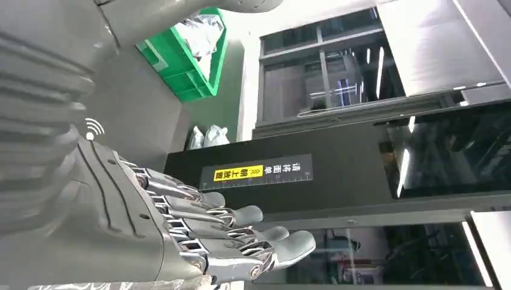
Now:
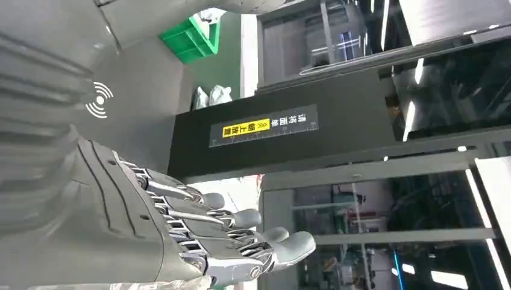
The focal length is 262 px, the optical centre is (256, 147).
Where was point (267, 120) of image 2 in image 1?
[261, 167]
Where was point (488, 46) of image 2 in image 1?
[479, 109]
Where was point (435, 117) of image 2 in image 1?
[429, 175]
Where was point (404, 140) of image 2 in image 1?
[398, 195]
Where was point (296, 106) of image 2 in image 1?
[291, 154]
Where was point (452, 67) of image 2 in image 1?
[446, 126]
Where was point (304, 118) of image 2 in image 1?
[298, 167]
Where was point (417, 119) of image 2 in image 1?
[412, 177]
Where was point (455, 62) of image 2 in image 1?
[449, 121]
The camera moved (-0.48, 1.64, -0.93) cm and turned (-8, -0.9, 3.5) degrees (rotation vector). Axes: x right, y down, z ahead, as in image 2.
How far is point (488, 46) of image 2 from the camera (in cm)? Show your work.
Same point in image 1: (479, 109)
Lens distortion: small
Corrected for the turn = (479, 109) rotated by (8, 0.9, -3.5) degrees = (490, 55)
Disparity in y = 55 - 46 = 9 px, too small to triangulate
Estimated depth: about 35.8 cm
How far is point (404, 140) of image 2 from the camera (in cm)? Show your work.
Same point in image 1: (398, 195)
Lens distortion: small
Corrected for the turn = (398, 195) rotated by (8, 0.9, -3.5) degrees = (403, 149)
Disparity in y = 149 - 140 = 9 px, too small to triangulate
Estimated depth: about 35.2 cm
